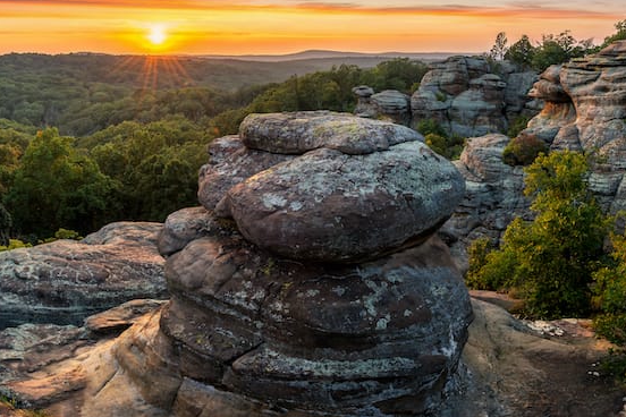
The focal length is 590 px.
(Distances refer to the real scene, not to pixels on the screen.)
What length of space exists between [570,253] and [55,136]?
42232 mm

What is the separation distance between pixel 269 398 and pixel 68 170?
41795 mm

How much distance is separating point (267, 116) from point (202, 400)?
8.06 metres

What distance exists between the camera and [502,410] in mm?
14818

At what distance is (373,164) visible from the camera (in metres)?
14.2

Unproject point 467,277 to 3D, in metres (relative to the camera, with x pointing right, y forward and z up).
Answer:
(9.33, 35.37, -4.13)

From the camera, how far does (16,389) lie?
15757mm

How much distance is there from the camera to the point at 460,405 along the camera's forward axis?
14.6 meters

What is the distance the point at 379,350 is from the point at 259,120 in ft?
24.9

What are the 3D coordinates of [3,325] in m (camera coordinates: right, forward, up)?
(-10.69, 20.63, -4.06)

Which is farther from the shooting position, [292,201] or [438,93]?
[438,93]

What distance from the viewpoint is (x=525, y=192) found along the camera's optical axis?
2653 centimetres

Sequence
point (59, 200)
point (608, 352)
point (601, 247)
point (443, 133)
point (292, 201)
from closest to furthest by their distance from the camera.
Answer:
point (292, 201), point (608, 352), point (601, 247), point (59, 200), point (443, 133)

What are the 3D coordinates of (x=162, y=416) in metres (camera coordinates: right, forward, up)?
(-3.64, 14.42, -5.05)

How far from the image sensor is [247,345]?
13.9 m

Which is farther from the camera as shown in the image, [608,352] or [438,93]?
[438,93]

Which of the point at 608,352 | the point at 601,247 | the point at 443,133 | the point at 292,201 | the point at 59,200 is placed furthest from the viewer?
the point at 443,133

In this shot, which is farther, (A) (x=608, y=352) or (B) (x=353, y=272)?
(A) (x=608, y=352)

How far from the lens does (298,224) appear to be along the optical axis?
13.3 metres

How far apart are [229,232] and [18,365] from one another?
738 cm

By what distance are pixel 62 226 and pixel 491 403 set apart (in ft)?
143

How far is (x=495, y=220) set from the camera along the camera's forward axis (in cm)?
4925

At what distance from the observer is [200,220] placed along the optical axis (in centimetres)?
1739
